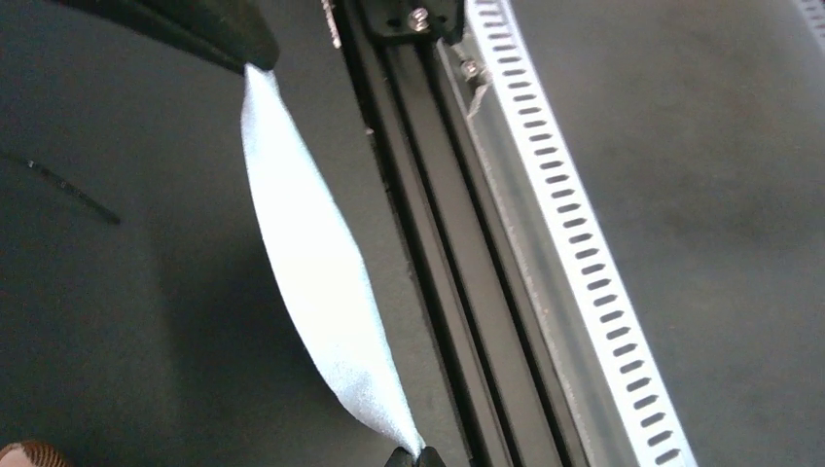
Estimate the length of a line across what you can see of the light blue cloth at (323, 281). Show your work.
Physical span ≈ 10.4 cm
Edge pixels: (246, 67), (377, 431)
Span in the image = √((377 - 246)² + (431 - 67)²) = 387 px
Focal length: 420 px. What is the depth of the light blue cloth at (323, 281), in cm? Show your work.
Depth = focal length · physical span / span in the image = 420 · 10.4 / 387 = 11.3 cm
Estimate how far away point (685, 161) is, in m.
0.327
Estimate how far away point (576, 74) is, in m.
0.327
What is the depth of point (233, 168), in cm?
24.7
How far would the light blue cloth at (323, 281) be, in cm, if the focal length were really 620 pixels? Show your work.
Depth = focal length · physical span / span in the image = 620 · 10.4 / 387 = 16.7 cm
